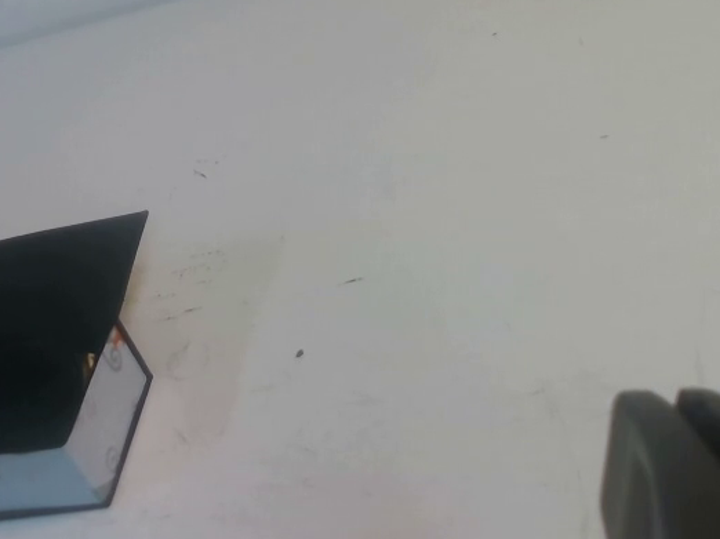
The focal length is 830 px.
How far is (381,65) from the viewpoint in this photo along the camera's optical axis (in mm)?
543

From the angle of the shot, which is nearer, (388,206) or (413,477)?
(413,477)

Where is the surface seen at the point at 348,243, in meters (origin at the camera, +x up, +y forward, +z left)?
(0.013, 0.406, 0.006)

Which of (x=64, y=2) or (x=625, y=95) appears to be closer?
(x=625, y=95)

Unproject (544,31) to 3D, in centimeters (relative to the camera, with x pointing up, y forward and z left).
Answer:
(14.9, 52.8, -11.5)

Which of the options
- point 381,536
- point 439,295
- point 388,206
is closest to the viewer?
point 381,536

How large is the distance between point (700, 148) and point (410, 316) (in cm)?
16.5

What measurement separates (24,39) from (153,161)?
29.0 centimetres

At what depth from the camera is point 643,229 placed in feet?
1.197

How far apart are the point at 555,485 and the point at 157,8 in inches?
22.83

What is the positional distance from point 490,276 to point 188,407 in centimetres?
14.1

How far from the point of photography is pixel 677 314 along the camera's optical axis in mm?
323

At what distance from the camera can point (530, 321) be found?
338 millimetres

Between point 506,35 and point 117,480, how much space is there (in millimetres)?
365

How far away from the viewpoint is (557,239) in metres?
0.373

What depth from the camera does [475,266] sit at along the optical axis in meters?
0.371

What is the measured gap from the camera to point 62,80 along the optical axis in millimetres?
640

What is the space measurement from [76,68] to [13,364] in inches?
15.25

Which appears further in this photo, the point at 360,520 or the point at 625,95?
the point at 625,95

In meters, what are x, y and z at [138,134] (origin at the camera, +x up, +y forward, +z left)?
(0.088, 0.543, 0.144)

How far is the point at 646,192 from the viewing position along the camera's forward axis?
1.260ft

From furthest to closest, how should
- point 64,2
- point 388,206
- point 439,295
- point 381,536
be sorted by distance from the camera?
point 64,2 > point 388,206 > point 439,295 > point 381,536

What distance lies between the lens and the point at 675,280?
0.337 meters
